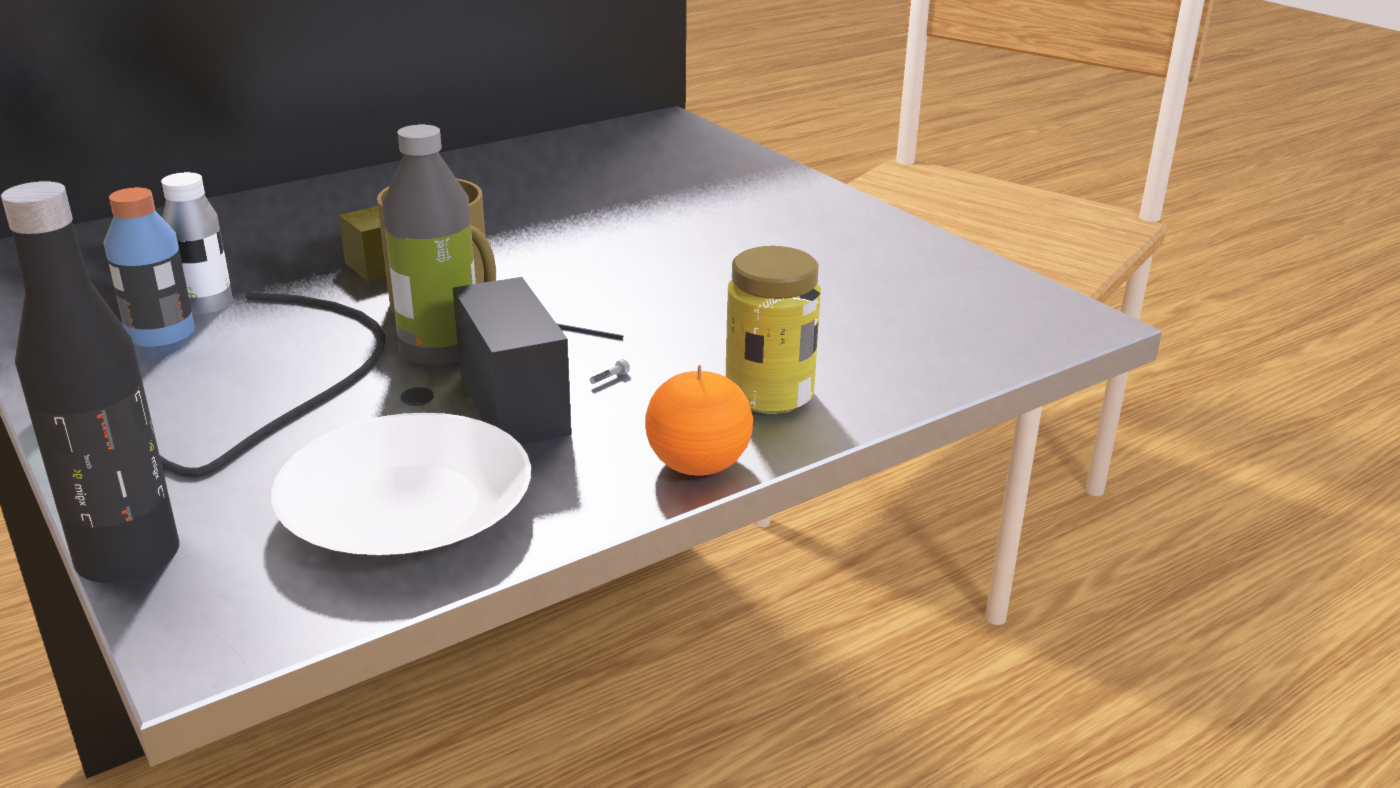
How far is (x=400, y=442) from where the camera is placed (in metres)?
0.866

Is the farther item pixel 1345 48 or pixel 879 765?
pixel 1345 48

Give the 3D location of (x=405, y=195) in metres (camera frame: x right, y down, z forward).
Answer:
(-0.213, -0.143, 0.927)

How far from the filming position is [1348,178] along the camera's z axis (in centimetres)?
326.5

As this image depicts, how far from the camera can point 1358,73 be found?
410.3cm

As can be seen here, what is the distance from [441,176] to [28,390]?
1.098 ft

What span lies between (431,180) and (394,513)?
0.846 ft

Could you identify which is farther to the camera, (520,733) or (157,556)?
(520,733)

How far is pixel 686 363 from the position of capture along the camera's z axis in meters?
0.995

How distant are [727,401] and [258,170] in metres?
0.699

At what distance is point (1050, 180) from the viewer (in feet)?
10.576

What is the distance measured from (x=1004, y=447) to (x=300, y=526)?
155.0cm

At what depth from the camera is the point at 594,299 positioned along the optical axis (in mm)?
1091

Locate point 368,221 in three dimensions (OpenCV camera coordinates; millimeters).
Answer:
(-287, -149, 1113)

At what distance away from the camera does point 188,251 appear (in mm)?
1029

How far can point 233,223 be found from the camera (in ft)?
4.015

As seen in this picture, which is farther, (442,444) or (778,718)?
(778,718)

